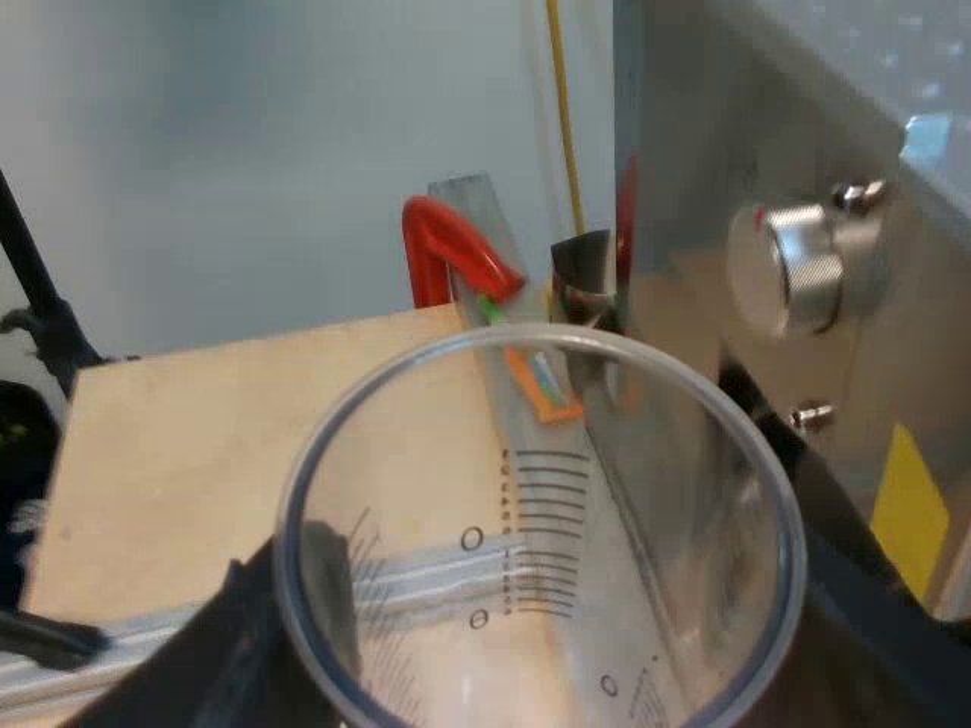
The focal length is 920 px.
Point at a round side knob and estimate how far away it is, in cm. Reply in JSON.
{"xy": [783, 258], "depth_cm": 23.4}
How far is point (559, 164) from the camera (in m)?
1.223
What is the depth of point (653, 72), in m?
0.338
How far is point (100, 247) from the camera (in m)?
1.178
